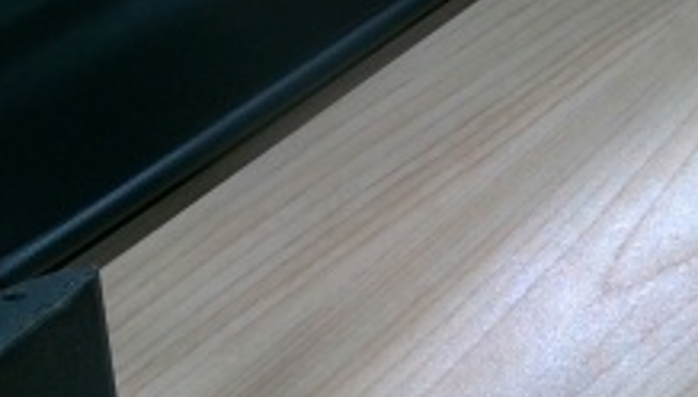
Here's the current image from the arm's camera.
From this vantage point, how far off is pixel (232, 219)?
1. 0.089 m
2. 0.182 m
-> 2
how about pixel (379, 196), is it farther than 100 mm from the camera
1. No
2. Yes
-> 2
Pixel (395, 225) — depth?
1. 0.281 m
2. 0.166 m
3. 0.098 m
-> 2
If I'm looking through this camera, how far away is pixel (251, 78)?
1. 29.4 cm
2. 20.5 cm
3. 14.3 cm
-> 2
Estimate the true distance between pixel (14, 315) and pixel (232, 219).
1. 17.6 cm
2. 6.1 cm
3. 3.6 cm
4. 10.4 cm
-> 4
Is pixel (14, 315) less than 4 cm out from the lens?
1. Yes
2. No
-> 2
